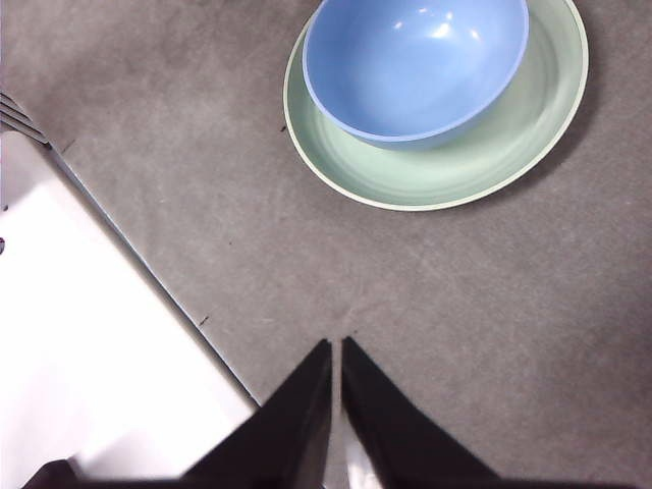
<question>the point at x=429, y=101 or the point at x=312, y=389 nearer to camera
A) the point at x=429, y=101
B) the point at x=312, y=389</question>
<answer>B)</answer>
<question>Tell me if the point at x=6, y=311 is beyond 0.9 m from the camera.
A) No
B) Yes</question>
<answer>A)</answer>
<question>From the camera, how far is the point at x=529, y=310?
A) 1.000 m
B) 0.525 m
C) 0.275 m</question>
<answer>C)</answer>
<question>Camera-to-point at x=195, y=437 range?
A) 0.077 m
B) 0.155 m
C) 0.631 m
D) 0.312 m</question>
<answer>D)</answer>
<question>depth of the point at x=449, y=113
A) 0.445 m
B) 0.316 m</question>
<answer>B)</answer>
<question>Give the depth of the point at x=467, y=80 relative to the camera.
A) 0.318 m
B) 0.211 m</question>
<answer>A)</answer>
